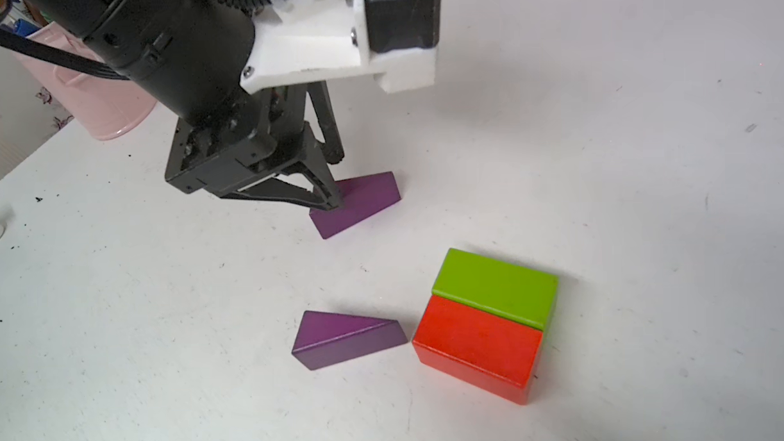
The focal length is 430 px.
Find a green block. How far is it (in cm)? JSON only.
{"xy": [511, 291], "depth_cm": 22.7}
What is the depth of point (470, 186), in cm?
30.7
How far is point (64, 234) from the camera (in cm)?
42.3
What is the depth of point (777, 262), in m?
0.224
